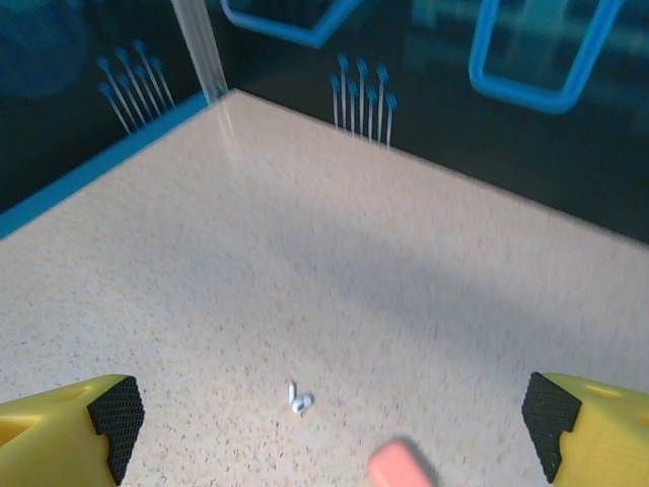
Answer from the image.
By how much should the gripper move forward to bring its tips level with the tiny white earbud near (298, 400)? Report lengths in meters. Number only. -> 0.229
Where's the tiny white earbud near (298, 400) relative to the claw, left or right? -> left
